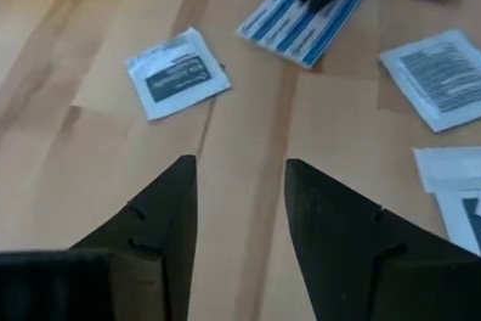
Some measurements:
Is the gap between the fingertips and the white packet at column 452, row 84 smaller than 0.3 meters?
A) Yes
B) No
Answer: A) Yes
